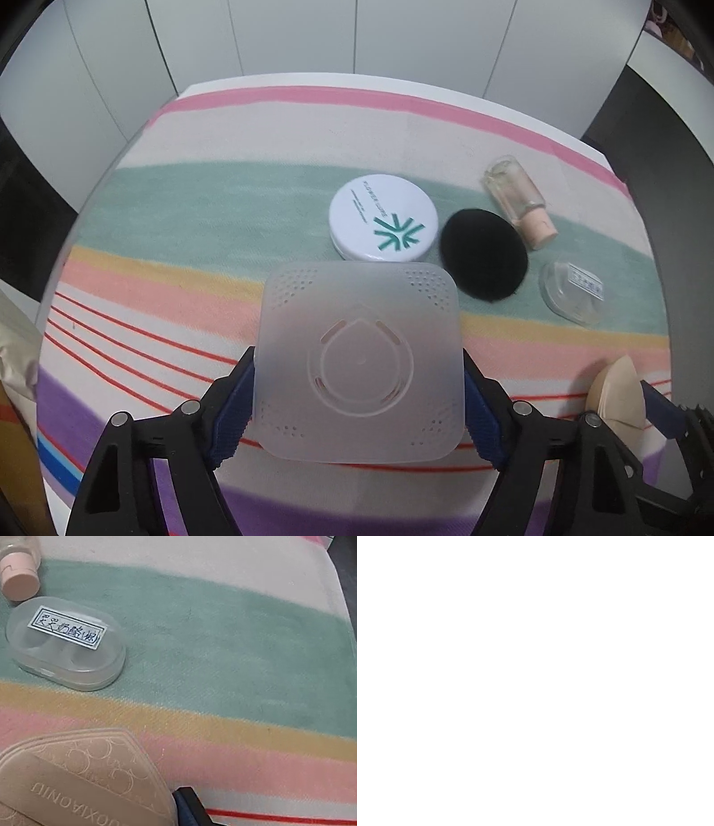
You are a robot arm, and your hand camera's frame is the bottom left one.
distance between the spot at pixel (309, 724) and the striped cloth at pixel (244, 687):
4.0 centimetres.
viewer distance to the striped cloth at pixel (244, 687):
16.8 centimetres.
the beige powder puff at pixel (81, 817) range from camera:
9.8 centimetres.
the spot at pixel (117, 665) observed depth:
15.7 centimetres.
